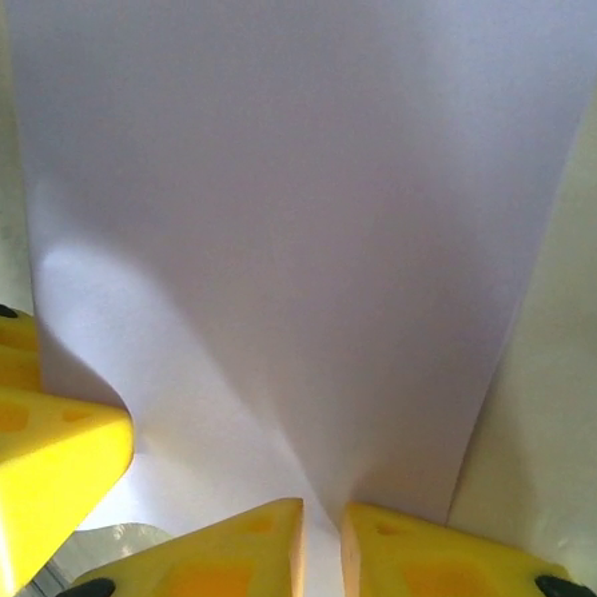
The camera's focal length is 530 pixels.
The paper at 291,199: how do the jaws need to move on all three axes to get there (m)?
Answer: left: 0.006, up: 0.056, forward: 0.009
